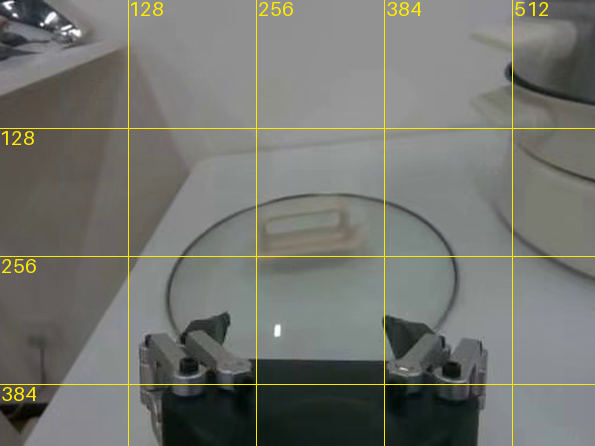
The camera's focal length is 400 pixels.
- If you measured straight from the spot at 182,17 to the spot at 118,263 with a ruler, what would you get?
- 49.7 cm
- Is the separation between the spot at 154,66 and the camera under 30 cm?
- no
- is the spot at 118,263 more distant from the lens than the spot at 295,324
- yes
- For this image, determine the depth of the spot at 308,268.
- 39.4 cm
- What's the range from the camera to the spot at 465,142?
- 59.3 cm
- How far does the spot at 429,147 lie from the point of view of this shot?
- 59.6 cm
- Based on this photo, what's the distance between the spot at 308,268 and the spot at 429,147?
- 31.7 cm
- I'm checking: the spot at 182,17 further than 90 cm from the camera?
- no
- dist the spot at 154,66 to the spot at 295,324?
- 47.8 cm
